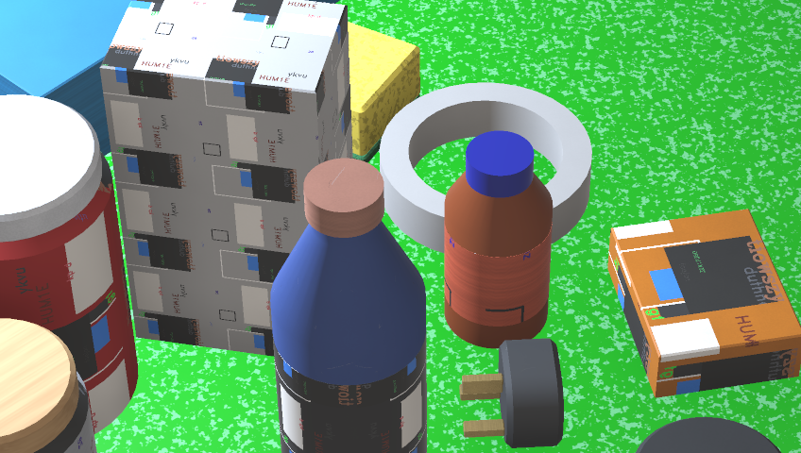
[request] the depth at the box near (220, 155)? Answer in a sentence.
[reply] From where the picture was taken, the box near (220, 155) is about 0.948 m away.
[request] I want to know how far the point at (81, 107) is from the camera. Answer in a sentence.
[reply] By my estimate, the point at (81, 107) is 1.100 m from the camera.
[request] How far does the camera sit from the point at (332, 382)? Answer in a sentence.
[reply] The range from the camera to the point at (332, 382) is 0.862 m.
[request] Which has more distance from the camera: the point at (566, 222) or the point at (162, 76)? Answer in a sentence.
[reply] When the point at (162, 76) and the point at (566, 222) are compared by camera distance, the farther is the point at (566, 222).
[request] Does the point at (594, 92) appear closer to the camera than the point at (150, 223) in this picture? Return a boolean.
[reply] false
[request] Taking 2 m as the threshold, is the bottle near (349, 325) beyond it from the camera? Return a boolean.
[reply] false
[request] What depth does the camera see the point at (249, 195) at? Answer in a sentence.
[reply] Relative to the camera, the point at (249, 195) sits at a depth of 0.961 m.
